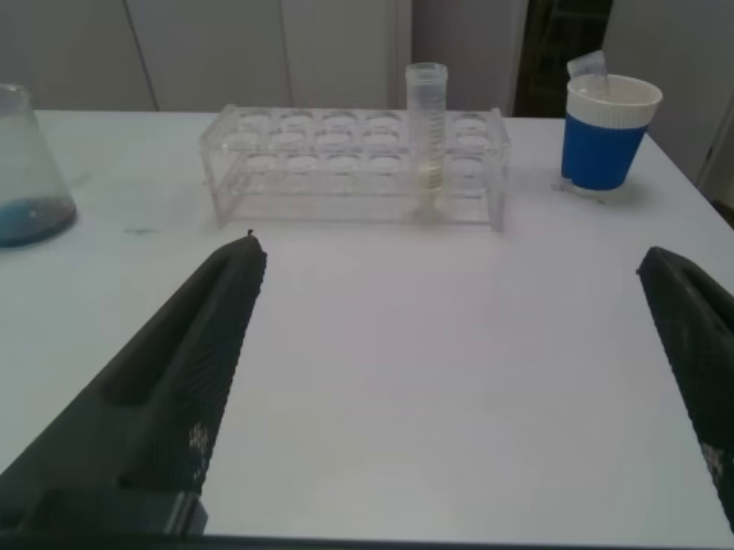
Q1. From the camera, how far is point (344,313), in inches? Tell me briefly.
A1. Along the camera's viewing axis, point (344,313) is 13.3 inches out.

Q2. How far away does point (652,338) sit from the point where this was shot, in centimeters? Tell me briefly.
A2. The camera is separated from point (652,338) by 30.6 centimeters.

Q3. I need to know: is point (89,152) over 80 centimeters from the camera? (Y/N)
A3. N

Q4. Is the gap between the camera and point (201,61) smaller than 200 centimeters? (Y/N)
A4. Y

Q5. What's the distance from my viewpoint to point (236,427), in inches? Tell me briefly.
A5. In this image, the depth of point (236,427) is roughly 10.8 inches.

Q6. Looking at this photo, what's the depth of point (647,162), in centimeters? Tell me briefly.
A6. The z-distance from the camera to point (647,162) is 48.9 centimeters.

